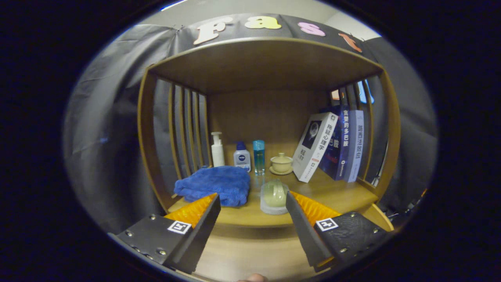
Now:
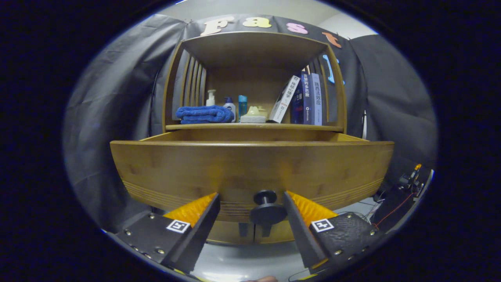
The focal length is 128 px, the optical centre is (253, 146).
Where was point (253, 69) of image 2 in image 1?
[268, 94]
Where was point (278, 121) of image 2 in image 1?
[305, 181]
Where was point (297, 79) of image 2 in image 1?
[335, 118]
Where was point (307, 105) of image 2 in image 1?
[344, 157]
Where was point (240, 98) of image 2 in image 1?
[256, 145]
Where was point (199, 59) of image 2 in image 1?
[189, 86]
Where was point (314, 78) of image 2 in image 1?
[358, 120]
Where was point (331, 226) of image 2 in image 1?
on the gripper
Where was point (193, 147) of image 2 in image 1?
out of view
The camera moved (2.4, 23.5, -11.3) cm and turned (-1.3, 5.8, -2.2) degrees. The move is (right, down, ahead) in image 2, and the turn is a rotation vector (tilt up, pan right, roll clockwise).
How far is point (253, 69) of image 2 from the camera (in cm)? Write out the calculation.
Same point in image 1: (268, 94)
Lens distortion: too large to triangulate
Estimated depth ≈ 60.1 cm
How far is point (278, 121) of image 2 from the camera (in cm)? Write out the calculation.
Same point in image 1: (305, 181)
Lens distortion: too large to triangulate
Estimated depth ≈ 49.2 cm
